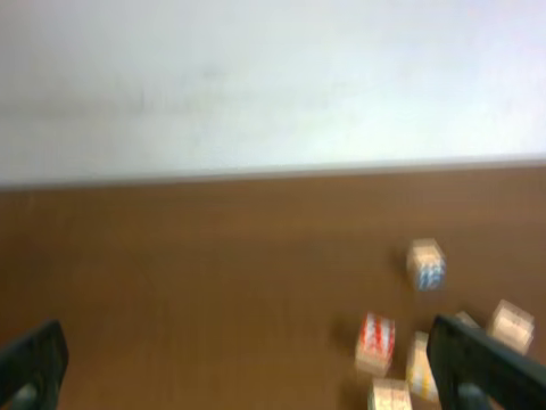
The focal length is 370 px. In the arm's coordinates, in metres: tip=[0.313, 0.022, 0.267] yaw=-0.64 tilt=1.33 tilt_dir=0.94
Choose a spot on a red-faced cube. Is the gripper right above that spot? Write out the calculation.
Red-faced cube: at (377, 341)
Spot straight below the gripper: below the picture
Error right in the picture: about 0.116 m
Error up in the picture: about 0.141 m
Picture right, in the arm's axes = (cos(yaw), sin(yaw)) = (cos(-0.64), sin(-0.64)) = (0.802, -0.597)
Picture up, in the arm's axes = (-sin(yaw), cos(yaw)) = (0.597, 0.802)
Move = error right * picture right + error up * picture up = 0.116 * (0.802, -0.597) + 0.141 * (0.597, 0.802) = (0.177, 0.044) m
New position = tip + move = (0.313, 0.022) + (0.177, 0.044) = (0.490, 0.066) m
Length of the move = sqrt(0.177^2 + 0.044^2) = 0.182 m
Lined up (within 0.02 m)? 0.182 >= 0.02, so no
